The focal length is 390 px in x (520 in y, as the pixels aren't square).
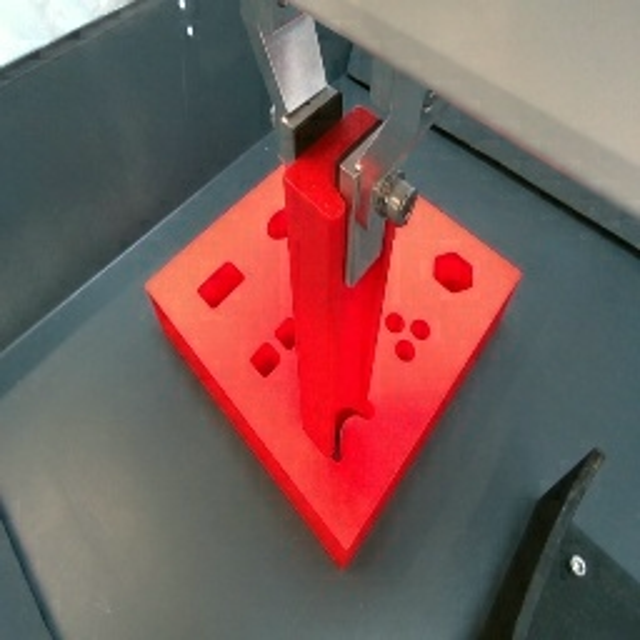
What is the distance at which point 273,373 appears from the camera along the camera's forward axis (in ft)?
0.934

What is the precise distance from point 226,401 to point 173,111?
0.815 feet

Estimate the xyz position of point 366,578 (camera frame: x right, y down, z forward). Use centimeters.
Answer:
(3.7, 13.4, 26.8)

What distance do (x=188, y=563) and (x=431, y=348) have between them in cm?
21.0

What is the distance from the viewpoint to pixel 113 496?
294mm

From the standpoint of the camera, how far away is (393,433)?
0.263 metres

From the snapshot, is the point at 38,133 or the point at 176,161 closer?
the point at 38,133

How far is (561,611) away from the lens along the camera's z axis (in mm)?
253

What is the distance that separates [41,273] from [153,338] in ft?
0.378

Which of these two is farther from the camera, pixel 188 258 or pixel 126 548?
pixel 188 258

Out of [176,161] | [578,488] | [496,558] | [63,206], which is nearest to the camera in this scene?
[578,488]

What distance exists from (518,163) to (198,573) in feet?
1.470

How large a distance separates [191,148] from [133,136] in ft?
0.213

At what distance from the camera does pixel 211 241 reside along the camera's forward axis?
0.344m

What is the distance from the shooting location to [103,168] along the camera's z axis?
371 mm

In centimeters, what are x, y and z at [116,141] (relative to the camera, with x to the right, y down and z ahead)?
(-18.9, -12.9, 37.2)

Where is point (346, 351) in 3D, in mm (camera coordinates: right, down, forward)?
(16, 11, 187)

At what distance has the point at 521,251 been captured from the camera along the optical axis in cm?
40.3

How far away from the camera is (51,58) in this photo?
0.318m

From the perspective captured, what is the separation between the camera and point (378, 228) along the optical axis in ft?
0.465

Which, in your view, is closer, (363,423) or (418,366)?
(363,423)

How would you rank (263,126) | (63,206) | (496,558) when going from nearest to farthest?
(496,558) < (63,206) < (263,126)

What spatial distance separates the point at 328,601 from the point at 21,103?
37.2cm
